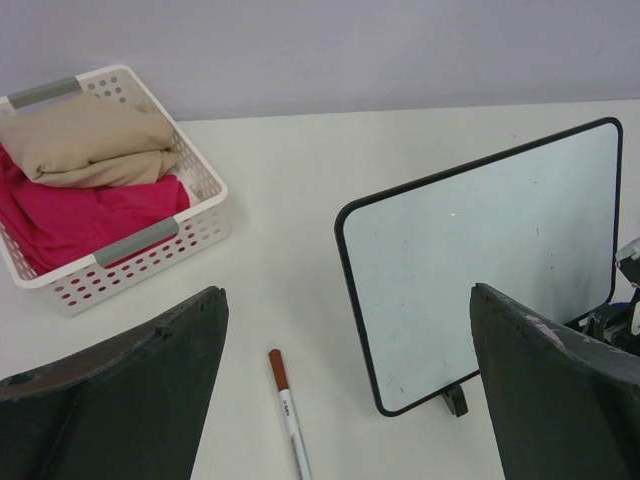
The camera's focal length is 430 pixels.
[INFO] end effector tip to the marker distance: 31 centimetres
